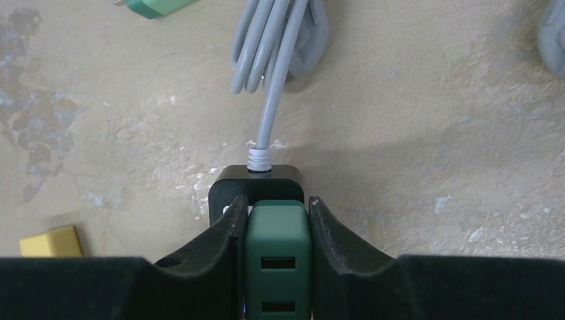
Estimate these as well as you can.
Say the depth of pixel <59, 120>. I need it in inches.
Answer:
10.7 inches.
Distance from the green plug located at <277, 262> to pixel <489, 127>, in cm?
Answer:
14.9 centimeters.
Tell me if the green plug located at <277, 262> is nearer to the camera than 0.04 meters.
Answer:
Nope.
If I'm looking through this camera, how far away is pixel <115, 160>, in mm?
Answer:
257 millimeters.
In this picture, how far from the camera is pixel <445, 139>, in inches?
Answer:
7.3 inches.
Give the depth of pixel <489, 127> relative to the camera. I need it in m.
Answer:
0.178 meters.
